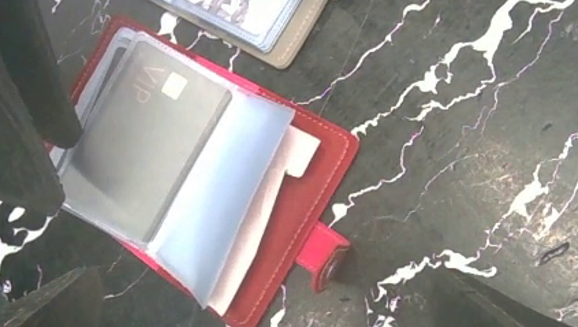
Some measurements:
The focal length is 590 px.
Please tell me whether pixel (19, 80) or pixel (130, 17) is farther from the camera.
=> Pixel (130, 17).
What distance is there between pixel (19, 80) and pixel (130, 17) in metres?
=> About 0.08 meters.
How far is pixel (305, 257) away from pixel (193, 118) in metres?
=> About 0.09 meters.
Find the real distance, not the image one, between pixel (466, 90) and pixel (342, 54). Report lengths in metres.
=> About 0.06 meters.
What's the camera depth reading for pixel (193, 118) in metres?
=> About 0.29 meters.
